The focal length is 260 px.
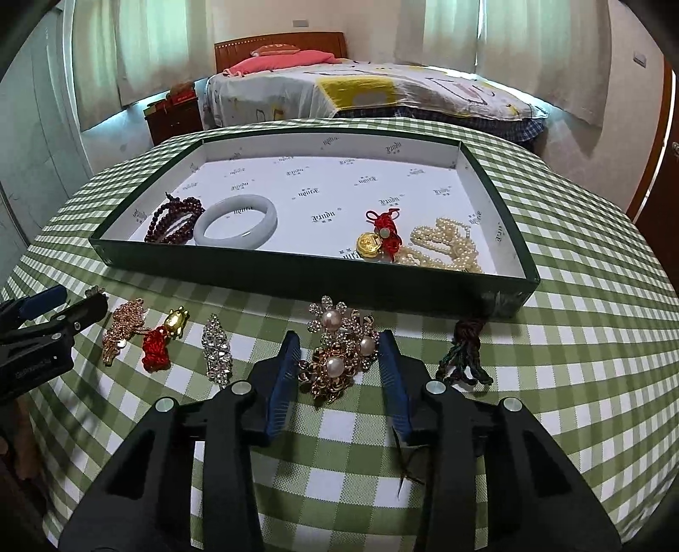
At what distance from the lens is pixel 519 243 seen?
0.443 ft

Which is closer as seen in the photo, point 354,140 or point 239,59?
point 354,140

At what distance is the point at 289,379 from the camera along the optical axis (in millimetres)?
93

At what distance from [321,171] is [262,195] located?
0.069 m

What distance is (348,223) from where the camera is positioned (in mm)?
196

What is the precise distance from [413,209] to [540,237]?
13.0cm

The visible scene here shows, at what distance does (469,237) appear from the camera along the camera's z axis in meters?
0.185

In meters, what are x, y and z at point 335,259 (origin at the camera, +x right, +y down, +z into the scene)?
(-0.002, -0.007, 0.121)

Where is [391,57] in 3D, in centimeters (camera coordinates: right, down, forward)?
(45.5, -192.5, 170.3)

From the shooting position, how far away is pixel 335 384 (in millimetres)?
112

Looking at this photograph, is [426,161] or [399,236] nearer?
[399,236]

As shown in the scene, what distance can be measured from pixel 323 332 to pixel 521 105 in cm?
152.2

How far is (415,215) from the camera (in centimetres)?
20.3

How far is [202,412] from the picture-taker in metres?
0.066

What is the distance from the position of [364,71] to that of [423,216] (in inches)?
32.78

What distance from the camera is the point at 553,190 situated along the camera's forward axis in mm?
269

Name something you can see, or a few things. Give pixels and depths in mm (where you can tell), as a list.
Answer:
- white bangle [236, 221]
- green jewelry box [296, 271]: 132 mm
- crystal brooch [216, 346]: 122 mm
- dark cord [464, 352]
- pearl-and-gold brooch [337, 352]: 120 mm

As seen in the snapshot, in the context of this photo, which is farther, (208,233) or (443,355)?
(208,233)
